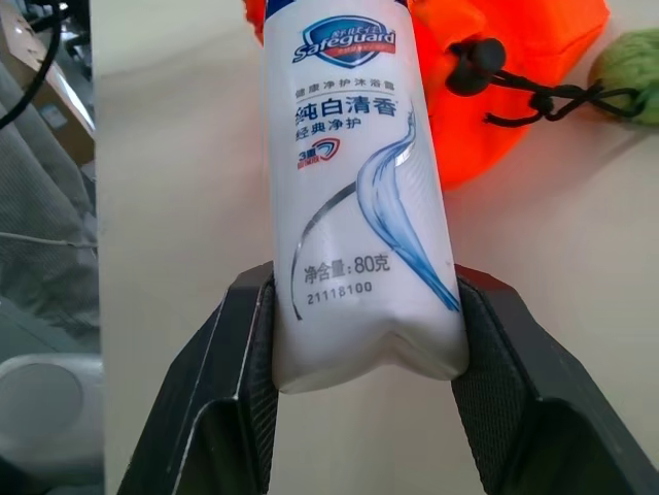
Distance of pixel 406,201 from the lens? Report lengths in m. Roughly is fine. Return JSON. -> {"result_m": 0.08}
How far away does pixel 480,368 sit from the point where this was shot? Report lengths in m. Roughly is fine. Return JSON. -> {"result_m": 0.07}
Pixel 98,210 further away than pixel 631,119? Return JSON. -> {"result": true}
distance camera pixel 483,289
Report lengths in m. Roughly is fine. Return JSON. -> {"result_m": 0.08}
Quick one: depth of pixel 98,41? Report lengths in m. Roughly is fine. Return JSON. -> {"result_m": 0.34}
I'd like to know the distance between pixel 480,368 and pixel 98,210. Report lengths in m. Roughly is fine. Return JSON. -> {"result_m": 0.20}
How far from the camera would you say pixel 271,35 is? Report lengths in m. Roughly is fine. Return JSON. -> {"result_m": 0.10}
